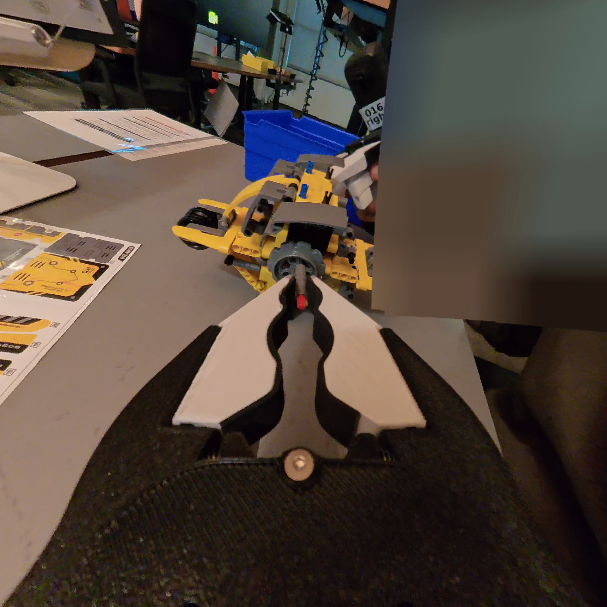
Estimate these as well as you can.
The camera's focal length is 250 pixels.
the depth at the red-tipped axle @ (299, 292)?
Answer:
13.6 cm.
How far does point (33, 76) lie from the point of view of this shot?
Answer:
289.0 cm.
depth from camera for point (167, 439)
Answer:
6.0 cm.
please estimate depth for point (323, 164)
Answer:
21.4 cm.
Does point (256, 91) or point (192, 274) sit farther from the camera?
Answer:
Point (256, 91).
